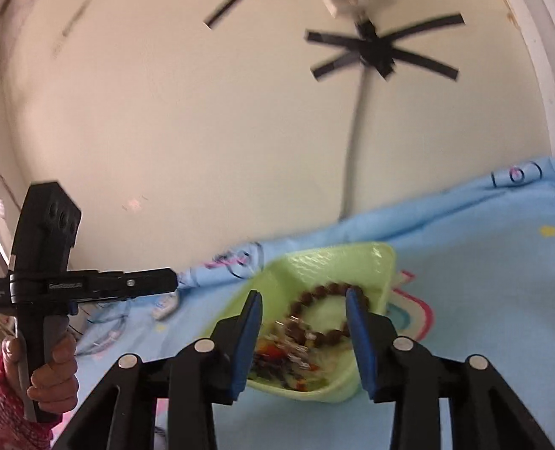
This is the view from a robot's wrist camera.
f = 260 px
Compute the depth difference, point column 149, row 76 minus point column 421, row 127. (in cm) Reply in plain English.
Relative to the camera, point column 149, row 76 is deeper than point column 421, row 127 by 6.8 cm.
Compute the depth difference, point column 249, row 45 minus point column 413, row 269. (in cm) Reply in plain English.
Relative to the camera, point column 249, row 45 is deeper than point column 413, row 269 by 6.5 cm.
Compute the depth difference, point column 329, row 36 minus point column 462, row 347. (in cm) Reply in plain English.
Relative to the camera, point column 329, row 36 is deeper than point column 462, row 347 by 14.0 cm.
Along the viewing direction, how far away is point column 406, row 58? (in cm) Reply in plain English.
In camera coordinates, point column 406, row 58 has a depth of 26.4 cm.
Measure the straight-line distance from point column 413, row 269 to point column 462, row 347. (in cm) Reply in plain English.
The estimated distance from point column 462, row 347 to point column 413, row 269 is 11.6 cm.
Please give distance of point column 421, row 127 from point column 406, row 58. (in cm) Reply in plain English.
Between point column 421, row 127 and point column 406, row 58, the distance is 10.1 cm.
